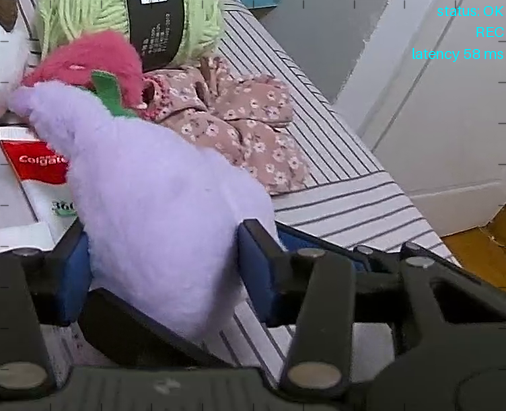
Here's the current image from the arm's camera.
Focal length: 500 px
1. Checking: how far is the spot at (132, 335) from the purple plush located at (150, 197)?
The spot at (132, 335) and the purple plush located at (150, 197) sit about 1.5 in from each other.
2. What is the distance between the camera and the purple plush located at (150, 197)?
The purple plush located at (150, 197) has a depth from the camera of 5.4 in.
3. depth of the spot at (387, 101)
Measured from the camera, the spot at (387, 101) is 30.6 in away.
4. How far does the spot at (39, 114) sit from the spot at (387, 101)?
The segment joining the spot at (387, 101) and the spot at (39, 114) has a length of 27.9 in.
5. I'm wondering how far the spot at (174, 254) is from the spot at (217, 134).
From the spot at (217, 134) to the spot at (174, 254) it is 4.8 in.
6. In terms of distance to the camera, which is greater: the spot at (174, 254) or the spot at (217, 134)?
Out of the spot at (174, 254) and the spot at (217, 134), the one further from the camera is the spot at (217, 134).
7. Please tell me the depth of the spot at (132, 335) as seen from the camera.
The range from the camera to the spot at (132, 335) is 5.1 in.
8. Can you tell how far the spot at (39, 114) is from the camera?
The camera sees the spot at (39, 114) at a depth of 5.6 in.
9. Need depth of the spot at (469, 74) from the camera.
The spot at (469, 74) appears at a camera distance of 32.4 in.
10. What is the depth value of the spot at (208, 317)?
The picture puts the spot at (208, 317) at a depth of 5.7 in.
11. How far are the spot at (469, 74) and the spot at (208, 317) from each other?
The distance separating the spot at (469, 74) and the spot at (208, 317) is roughly 32.7 in.
